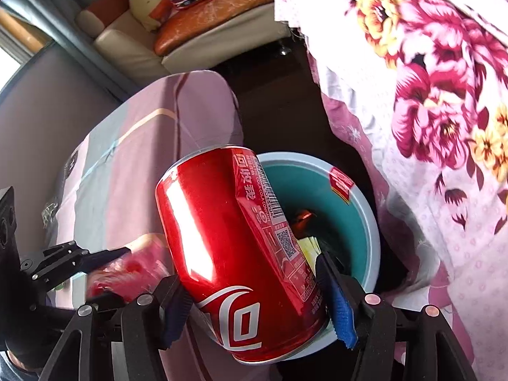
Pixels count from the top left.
need width of the red can
Answer in a sentence.
Side to side, the width of the red can is about 5.7 cm.

the depth at the red can? Answer in a sentence.
The red can lies at roughly 8.6 cm from the camera.

